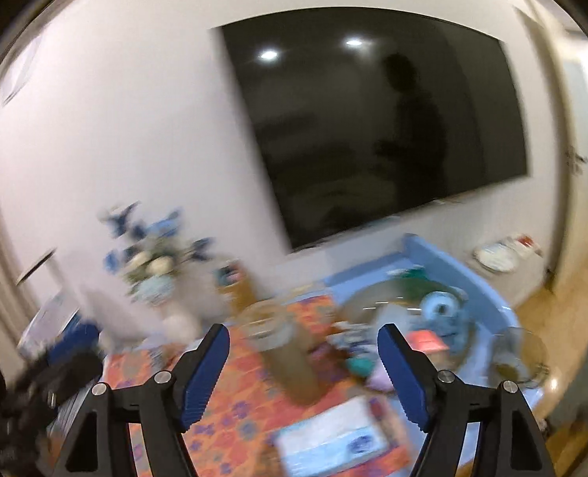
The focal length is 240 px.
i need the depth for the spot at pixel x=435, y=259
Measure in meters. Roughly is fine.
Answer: Roughly 0.53 meters.
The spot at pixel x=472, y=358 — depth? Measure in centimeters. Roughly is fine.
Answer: Roughly 32 centimeters.
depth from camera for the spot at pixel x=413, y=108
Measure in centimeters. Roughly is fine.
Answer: Roughly 44 centimeters.
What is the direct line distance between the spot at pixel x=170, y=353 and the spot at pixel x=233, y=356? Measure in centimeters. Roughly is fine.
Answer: Roughly 19 centimeters.
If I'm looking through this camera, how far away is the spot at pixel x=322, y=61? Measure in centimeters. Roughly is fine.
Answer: Roughly 39 centimeters.
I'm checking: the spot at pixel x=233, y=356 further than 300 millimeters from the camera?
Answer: Yes.
